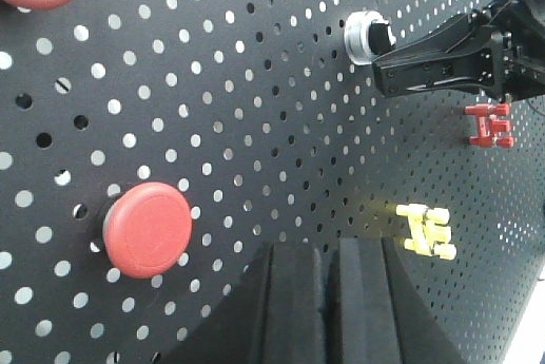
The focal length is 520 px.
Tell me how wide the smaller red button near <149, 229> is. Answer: 0.039 meters
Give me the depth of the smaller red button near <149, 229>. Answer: 0.216 meters
